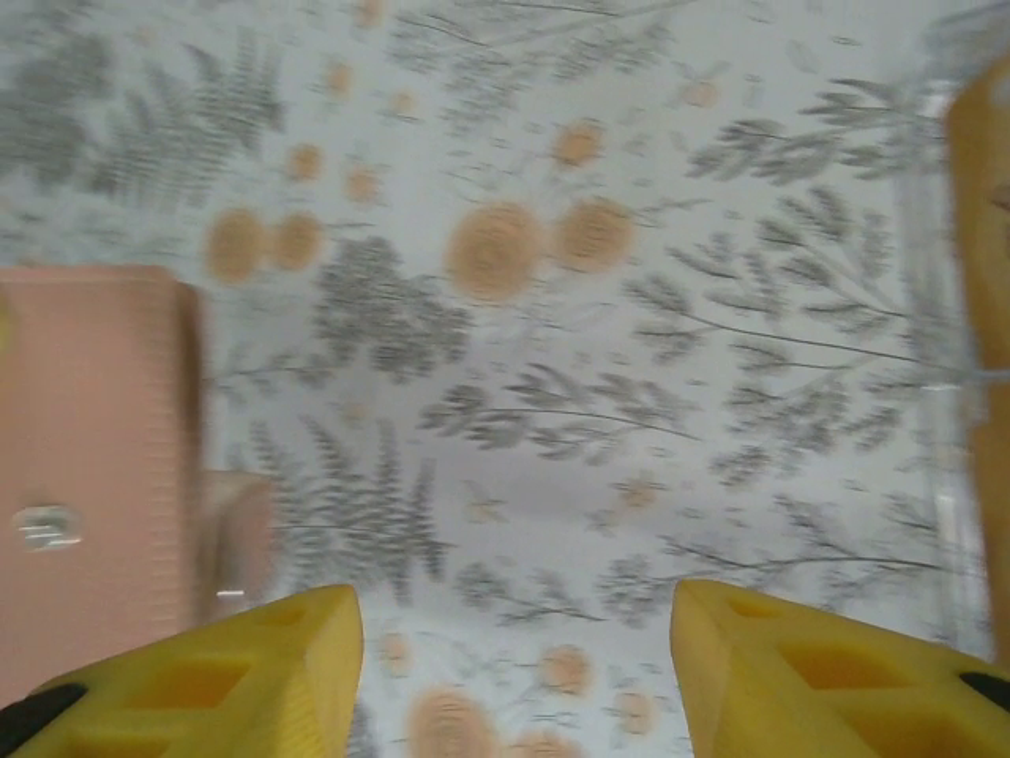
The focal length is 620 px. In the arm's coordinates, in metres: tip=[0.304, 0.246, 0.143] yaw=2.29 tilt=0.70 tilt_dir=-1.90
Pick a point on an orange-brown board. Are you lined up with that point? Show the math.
Orange-brown board: at (980, 114)
Where the gripper would land if lowered straight down: (663, 532)
Error right in the image ~ 0.101 m
Error up in the image ~ 0.119 m
Image right, in the arm's axes = (cos(yaw), sin(yaw)) = (cos(2.29), sin(2.29)) = (-0.659, 0.752)
Image up, in the arm's axes = (-sin(yaw), cos(yaw)) = (-0.752, -0.659)
Move = error right * image right + error up * image up = 0.101 * (-0.659, 0.752) + 0.119 * (-0.752, -0.659) = (-0.156, -0.002) m
Goal = tip + move = (0.304, 0.246) + (-0.156, -0.002) = (0.148, 0.244) m
Length of the move = sqrt((-0.156)**2 + (-0.002)**2) = 0.156 m
Lined up (within 0.02 m)? 0.156 >= 0.02, so no
